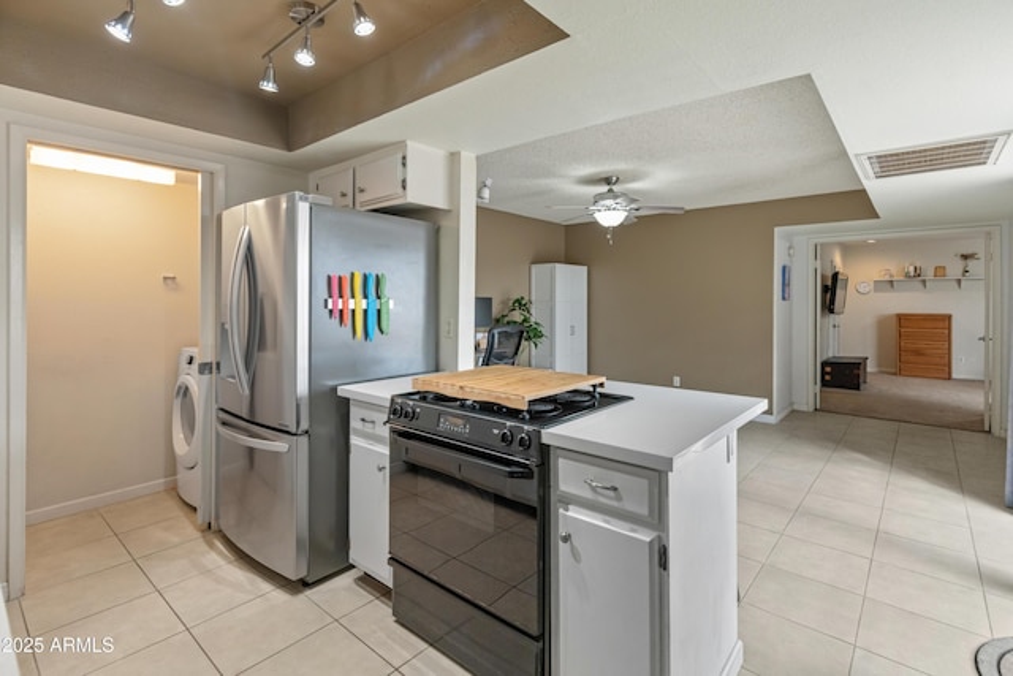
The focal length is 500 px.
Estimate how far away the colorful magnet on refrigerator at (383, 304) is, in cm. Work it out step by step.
Edge pixels: (382, 273), (383, 335)
Real span across the view ~ 32.2 cm
Span in pixels = sqrt((383 - 382)**2 + (335 - 273)**2) = 62 px
Distance = focal length * real span / span in pixels = 500 * 32.2 / 62 = 259.7 cm
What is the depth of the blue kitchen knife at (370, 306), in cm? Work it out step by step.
Edge pixels: (370, 272), (371, 341)
Real span across the view ~ 34.6 cm
Span in pixels = sqrt((371 - 370)**2 + (341 - 272)**2) = 69 px
Distance = focal length * real span / span in pixels = 500 * 34.6 / 69 = 250.7 cm
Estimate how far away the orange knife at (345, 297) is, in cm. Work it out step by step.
Edge pixels: (345, 274), (346, 327)
Real span across the view ~ 25.7 cm
Span in pixels = sqrt((346 - 345)**2 + (327 - 274)**2) = 53 px
Distance = focal length * real span / span in pixels = 500 * 25.7 / 53 = 242.5 cm
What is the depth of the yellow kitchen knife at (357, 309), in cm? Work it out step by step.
Edge pixels: (356, 271), (358, 340)
Real span across the view ~ 33.9 cm
Span in pixels = sqrt((358 - 356)**2 + (340 - 271)**2) = 69 px
Distance = focal length * real span / span in pixels = 500 * 33.9 / 69 = 245.7 cm
